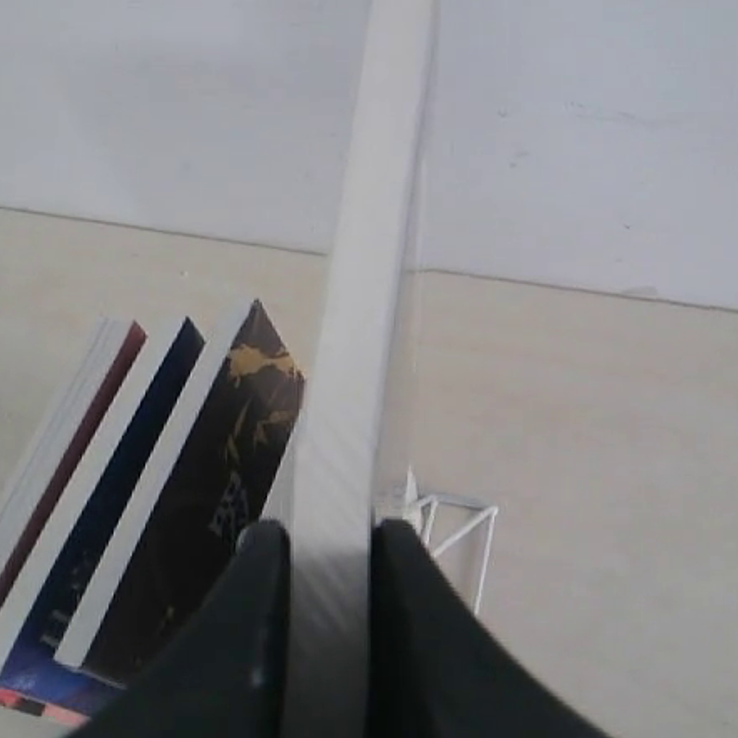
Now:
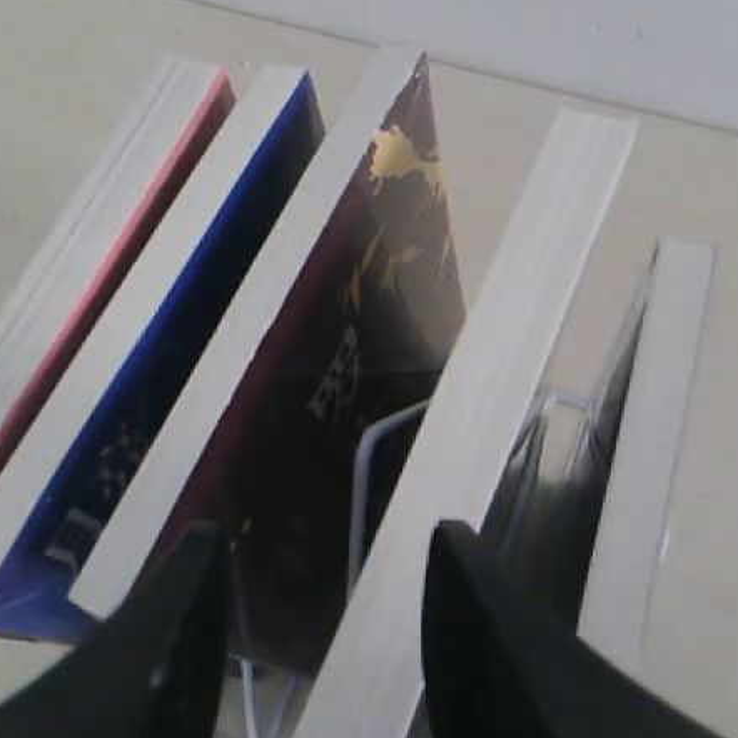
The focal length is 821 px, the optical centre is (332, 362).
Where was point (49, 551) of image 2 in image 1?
[42, 639]
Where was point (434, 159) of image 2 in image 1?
[284, 354]
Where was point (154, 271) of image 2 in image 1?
[96, 455]
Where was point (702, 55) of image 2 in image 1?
[509, 235]
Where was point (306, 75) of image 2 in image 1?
[187, 319]
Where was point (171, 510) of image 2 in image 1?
[111, 600]
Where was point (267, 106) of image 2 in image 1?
[162, 342]
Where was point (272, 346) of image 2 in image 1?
[171, 493]
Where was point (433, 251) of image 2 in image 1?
[299, 410]
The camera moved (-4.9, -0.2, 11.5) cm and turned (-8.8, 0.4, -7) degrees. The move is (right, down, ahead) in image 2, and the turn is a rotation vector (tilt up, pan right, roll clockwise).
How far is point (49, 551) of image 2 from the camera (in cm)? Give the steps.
Match in image 1: (42, 639)
Lens distortion: small
Corrected for the turn = (42, 639) rotated by (8.8, -0.4, 7) degrees = (23, 469)
Parallax in y = 469 - 551 = -82 px
Pixels from centre = 469 - 362 = 107 px
Depth = (focal length × move down - pixels from centre × move ahead) / parallax = (821 × (-0.2) - 107 × 11.5) / (-82) = (-164.2 - 1230.5) / (-82) = -1394.7 / (-82) = 17.0 cm
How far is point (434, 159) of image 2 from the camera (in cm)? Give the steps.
Match in image 1: (284, 354)
Lens distortion: small
Corrected for the turn = (284, 354) rotated by (8.8, -0.4, 7) degrees = (287, 221)
Parallax in x = 287 - 434 = -147 px
Pixels from centre = 287 - 332 = -45 px
Depth = (focal length × move right - pixels from centre × move ahead) / parallax = (821 × (-4.9) - (-45) × 11.5) / (-147) = (-4022.9 - (-517.5)) / (-147) = -3505.4 / (-147) = 23.8 cm
